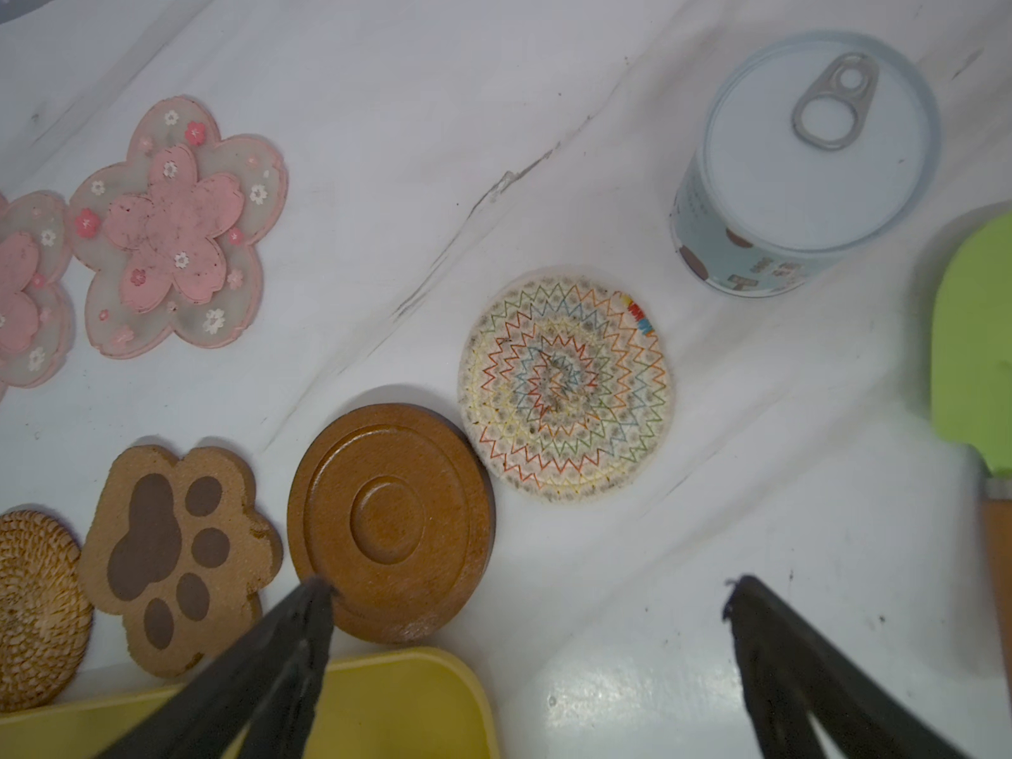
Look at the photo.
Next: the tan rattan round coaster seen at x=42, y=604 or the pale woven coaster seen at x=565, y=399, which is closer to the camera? the pale woven coaster
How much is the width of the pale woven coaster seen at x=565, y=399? 10.2 cm
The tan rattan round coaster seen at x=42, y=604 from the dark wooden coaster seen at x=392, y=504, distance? 23.0 cm
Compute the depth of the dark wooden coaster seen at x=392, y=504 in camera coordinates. 21.7 cm
